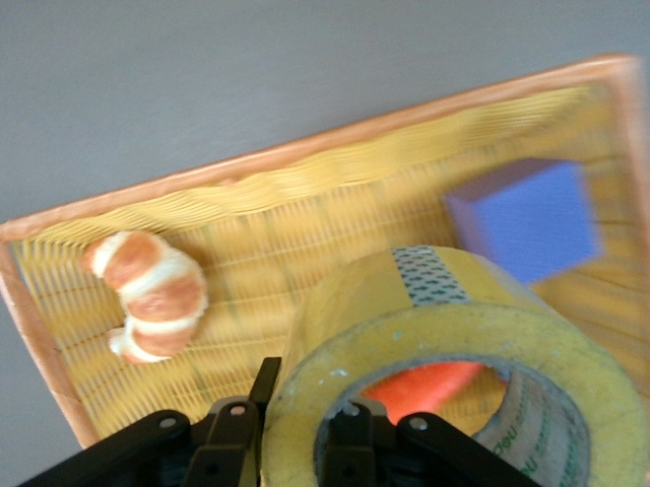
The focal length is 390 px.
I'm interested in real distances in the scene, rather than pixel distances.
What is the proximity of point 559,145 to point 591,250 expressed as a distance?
2.81 inches

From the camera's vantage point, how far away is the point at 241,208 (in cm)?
28.6

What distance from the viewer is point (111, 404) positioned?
29.7cm

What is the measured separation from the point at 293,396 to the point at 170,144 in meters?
0.243

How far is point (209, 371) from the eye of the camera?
329mm

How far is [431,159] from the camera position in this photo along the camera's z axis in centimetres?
28.0

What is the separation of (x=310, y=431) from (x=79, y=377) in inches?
9.71

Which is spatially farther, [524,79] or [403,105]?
[403,105]

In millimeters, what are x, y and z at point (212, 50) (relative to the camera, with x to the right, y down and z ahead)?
(-81, -139, 274)

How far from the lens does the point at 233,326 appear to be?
0.319 m

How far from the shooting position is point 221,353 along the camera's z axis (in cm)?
32.5

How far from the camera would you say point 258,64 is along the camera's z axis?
0.904ft

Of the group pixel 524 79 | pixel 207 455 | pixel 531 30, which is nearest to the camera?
pixel 207 455

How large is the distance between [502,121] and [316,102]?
0.411ft

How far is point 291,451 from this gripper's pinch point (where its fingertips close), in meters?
0.053

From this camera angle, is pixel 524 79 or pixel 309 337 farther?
pixel 524 79

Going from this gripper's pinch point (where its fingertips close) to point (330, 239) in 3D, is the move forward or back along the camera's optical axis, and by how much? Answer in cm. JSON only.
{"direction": "forward", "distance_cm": 13.6}

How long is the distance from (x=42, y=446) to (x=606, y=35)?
0.562 meters

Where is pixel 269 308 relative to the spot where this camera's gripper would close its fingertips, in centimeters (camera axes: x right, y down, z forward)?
(-3.6, -1.3, 15.1)

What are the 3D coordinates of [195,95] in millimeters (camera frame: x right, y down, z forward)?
(-95, -109, 282)

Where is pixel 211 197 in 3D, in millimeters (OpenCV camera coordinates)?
(-77, -33, 259)

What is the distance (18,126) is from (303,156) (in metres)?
0.225

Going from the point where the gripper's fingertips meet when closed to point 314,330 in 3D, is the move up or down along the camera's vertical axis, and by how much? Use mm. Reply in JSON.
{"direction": "up", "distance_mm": 39}

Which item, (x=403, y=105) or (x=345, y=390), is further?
(x=403, y=105)

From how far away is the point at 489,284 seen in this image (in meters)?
0.107

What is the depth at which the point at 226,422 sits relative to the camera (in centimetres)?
11.2

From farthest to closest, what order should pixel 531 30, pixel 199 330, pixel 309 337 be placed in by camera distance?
pixel 199 330 > pixel 531 30 > pixel 309 337
